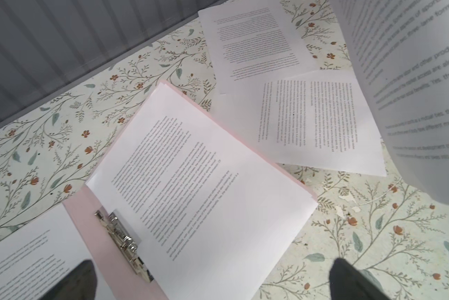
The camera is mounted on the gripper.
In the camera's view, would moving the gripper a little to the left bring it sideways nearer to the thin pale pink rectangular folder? yes
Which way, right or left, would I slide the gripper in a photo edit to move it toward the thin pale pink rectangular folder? left
